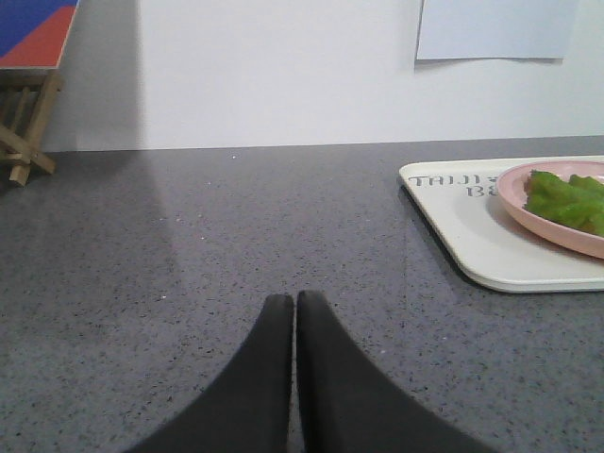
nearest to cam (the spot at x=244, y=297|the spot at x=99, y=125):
the spot at x=244, y=297
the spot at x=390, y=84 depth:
68.2 cm
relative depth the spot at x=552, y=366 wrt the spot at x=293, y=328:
15.8 cm
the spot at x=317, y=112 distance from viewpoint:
70.1 cm
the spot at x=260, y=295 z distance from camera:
33.1 cm
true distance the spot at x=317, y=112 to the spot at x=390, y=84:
11.3 cm
